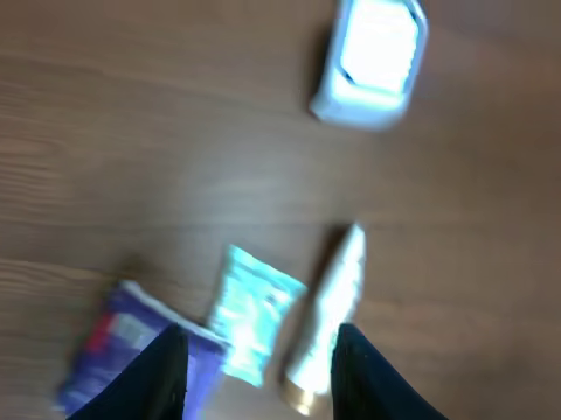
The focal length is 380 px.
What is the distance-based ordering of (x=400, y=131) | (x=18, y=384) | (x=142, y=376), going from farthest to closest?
1. (x=400, y=131)
2. (x=18, y=384)
3. (x=142, y=376)

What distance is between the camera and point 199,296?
16.38 inches

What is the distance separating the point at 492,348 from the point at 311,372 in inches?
10.83

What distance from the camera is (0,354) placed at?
36.1cm

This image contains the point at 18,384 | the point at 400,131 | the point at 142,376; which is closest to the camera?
the point at 142,376

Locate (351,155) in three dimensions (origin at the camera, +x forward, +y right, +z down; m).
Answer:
(0.469, 0.085, -0.066)

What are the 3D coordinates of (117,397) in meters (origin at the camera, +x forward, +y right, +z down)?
(0.058, -0.026, 0.030)

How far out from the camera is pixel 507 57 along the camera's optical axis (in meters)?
0.535

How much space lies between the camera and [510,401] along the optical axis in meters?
0.520

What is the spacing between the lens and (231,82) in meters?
0.433

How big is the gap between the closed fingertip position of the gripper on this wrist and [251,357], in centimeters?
33.7

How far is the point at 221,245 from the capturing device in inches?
16.69

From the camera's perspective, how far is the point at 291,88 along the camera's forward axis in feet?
1.480

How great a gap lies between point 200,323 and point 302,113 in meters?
0.269

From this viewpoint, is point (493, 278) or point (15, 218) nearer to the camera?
point (15, 218)

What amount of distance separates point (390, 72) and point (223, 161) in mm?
202

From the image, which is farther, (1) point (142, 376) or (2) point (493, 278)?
(2) point (493, 278)

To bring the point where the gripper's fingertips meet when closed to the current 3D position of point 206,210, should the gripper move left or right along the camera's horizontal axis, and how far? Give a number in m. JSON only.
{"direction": "left", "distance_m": 0.076}

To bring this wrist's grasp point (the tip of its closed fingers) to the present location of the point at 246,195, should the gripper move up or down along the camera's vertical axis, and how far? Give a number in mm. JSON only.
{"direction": "up", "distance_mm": 51}

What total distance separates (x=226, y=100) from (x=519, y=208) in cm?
41.6

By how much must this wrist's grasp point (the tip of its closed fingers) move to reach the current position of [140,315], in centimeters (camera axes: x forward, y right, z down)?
(24.7, -12.2, 6.4)

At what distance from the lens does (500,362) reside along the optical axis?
1.699 ft

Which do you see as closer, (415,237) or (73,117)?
(73,117)

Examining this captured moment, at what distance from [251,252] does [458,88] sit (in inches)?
13.68

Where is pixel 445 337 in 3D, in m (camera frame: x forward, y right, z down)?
(0.497, 0.210, 0.164)

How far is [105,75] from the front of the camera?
0.396 metres

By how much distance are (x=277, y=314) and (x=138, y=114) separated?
264mm
